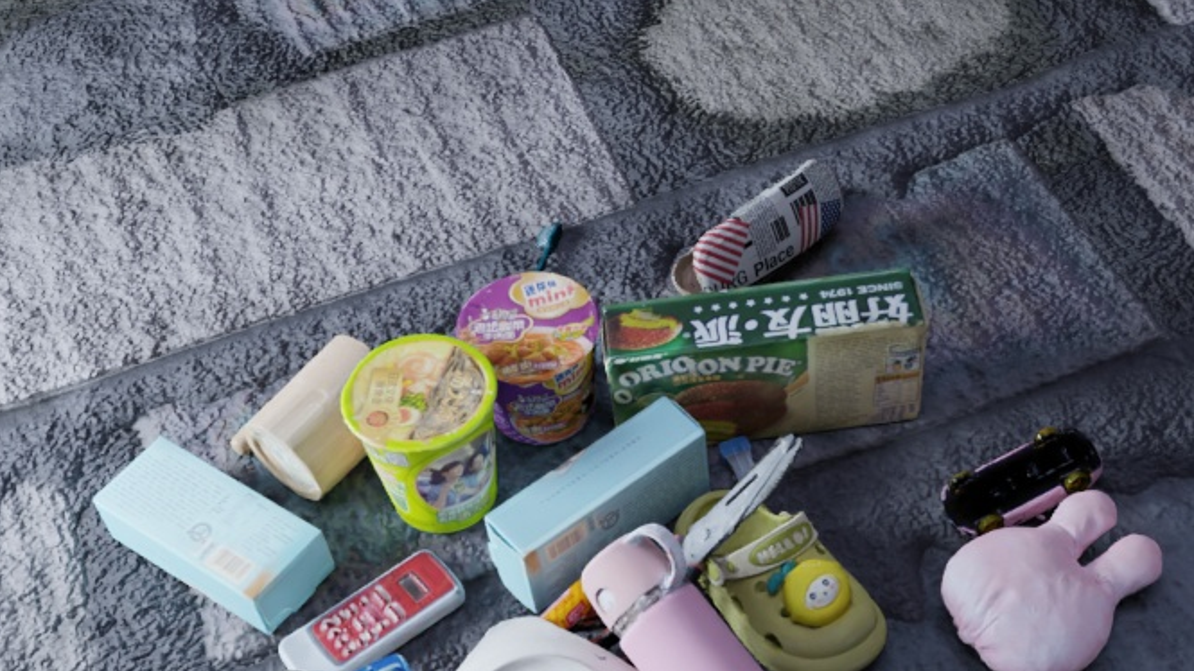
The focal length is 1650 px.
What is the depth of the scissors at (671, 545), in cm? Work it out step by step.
Edges: (559, 625), (800, 448)
Physical size across the line of sight ≈ 21.2 cm
Apparent size = √((800 - 559)² + (625 - 448)²) = 299 px
Depth = focal length · physical size / apparent size = 1650 · 21.2 / 299 = 117.0 cm
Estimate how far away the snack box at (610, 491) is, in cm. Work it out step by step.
Edges: (498, 576), (703, 429)
Physical size across the line of sight ≈ 18.5 cm
Apparent size = √((703 - 498)² + (576 - 429)²) = 252 px
Depth = focal length · physical size / apparent size = 1650 · 18.5 / 252 = 121.1 cm
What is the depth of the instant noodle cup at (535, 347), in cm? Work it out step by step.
Edges: (527, 270), (527, 444)
Physical size across the line of sight ≈ 13.5 cm
Apparent size = 444 - 270 = 174 px
Depth = focal length · physical size / apparent size = 1650 · 13.5 / 174 = 128.0 cm
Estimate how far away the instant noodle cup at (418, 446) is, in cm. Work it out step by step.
Edges: (428, 333), (428, 532)
Physical size across the line of sight ≈ 14.8 cm
Apparent size = 532 - 333 = 199 px
Depth = focal length · physical size / apparent size = 1650 · 14.8 / 199 = 122.7 cm
